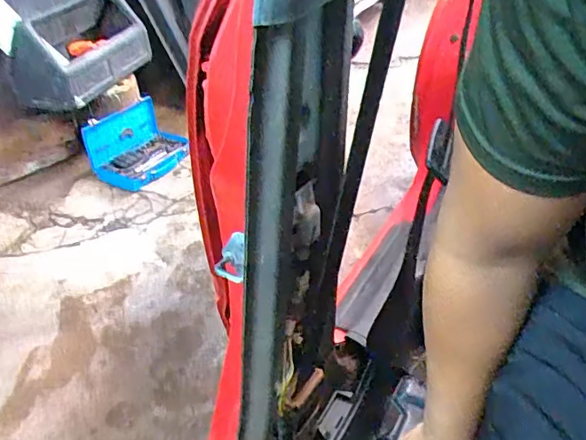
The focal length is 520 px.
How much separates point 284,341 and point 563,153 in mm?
356

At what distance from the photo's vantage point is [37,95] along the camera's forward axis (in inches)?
63.53

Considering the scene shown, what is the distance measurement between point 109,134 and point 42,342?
2.342 ft

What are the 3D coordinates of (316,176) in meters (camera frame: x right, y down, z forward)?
(0.023, -0.042, 0.504)

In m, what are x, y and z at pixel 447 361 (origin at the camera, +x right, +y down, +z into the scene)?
(0.135, 0.124, 0.451)

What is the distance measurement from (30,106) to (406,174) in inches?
47.76

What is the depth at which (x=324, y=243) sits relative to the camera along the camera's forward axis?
53.2cm

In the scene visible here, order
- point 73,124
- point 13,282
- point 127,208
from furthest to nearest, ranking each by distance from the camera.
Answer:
point 73,124 > point 127,208 > point 13,282

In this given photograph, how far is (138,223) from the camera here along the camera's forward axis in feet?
4.867

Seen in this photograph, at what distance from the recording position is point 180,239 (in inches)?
55.79

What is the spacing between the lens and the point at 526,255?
387mm

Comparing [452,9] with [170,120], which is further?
[170,120]

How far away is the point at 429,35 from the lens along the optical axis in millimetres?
1137

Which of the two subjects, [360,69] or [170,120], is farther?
[170,120]

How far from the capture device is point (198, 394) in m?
1.046

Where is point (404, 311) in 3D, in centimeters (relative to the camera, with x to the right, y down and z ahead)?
(17.3, 14.2, 80.0)

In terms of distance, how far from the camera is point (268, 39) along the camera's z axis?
14.90 inches

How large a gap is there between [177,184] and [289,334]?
1.166 meters

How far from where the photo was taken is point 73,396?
3.452 ft

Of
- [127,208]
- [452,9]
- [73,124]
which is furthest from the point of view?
[73,124]

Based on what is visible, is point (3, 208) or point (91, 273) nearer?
point (91, 273)

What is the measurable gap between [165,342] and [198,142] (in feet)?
2.505

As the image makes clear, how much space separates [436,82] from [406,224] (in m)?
0.365
